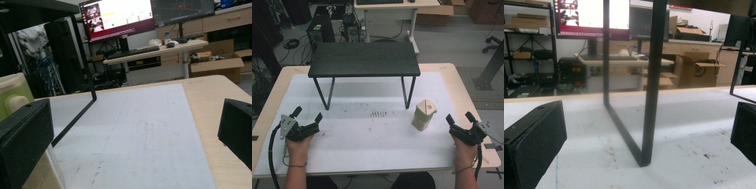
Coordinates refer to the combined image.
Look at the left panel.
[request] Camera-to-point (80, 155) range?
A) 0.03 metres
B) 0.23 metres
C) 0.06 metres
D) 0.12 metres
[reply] B) 0.23 metres
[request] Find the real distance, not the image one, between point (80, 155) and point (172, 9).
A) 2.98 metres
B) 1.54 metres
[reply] B) 1.54 metres
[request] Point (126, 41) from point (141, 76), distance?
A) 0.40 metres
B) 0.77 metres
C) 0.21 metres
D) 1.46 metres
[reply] A) 0.40 metres
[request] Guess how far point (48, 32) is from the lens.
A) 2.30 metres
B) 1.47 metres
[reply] A) 2.30 metres
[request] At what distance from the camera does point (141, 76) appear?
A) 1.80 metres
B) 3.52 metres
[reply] A) 1.80 metres
